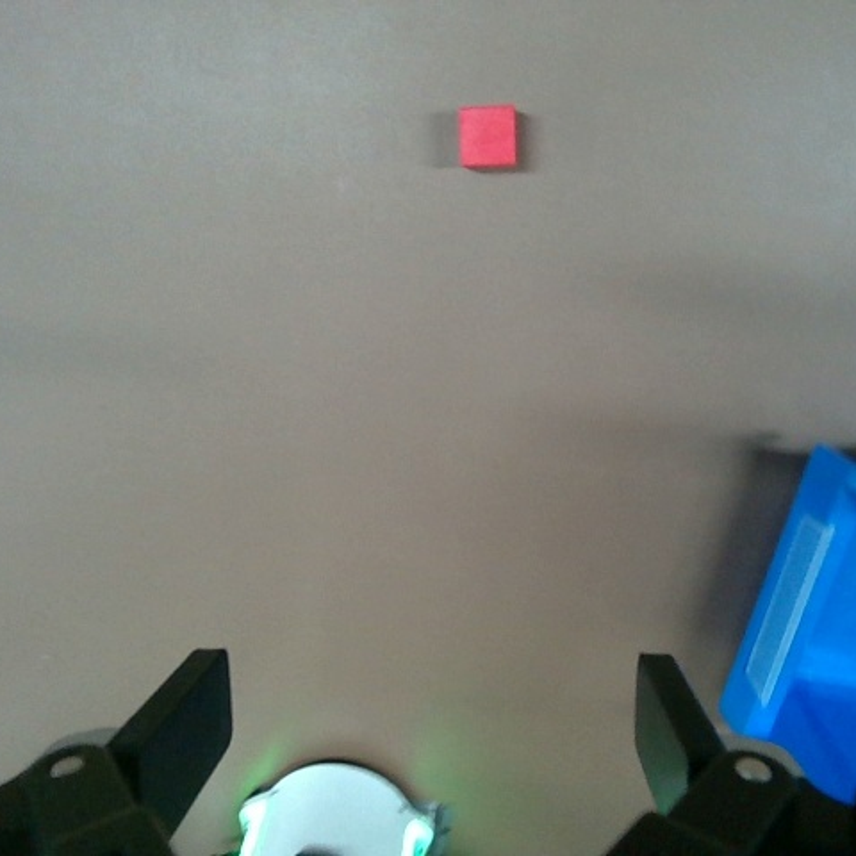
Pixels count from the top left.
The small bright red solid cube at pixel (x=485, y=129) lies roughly 365 mm from the fingertips.
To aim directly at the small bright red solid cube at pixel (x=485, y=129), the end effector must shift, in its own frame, up.
